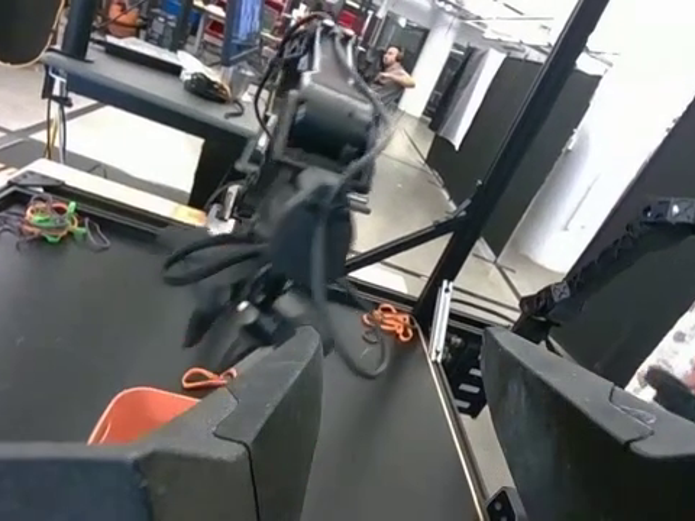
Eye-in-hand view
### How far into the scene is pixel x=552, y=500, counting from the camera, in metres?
0.074 metres

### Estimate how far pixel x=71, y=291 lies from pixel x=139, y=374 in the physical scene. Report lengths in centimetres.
16.7 centimetres

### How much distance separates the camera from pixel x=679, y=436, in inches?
2.3 inches

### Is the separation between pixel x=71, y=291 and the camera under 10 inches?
nope

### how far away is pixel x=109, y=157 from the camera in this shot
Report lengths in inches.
112.3 inches

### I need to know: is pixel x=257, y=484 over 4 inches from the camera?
nope

